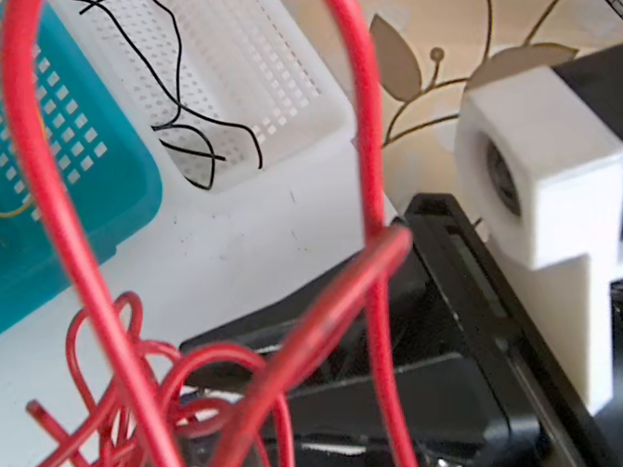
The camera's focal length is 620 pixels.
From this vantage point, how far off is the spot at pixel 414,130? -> Close to 81.3 cm.
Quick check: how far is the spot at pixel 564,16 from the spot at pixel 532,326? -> It comes to 59.3 cm.
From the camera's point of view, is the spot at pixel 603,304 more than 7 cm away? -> Yes.
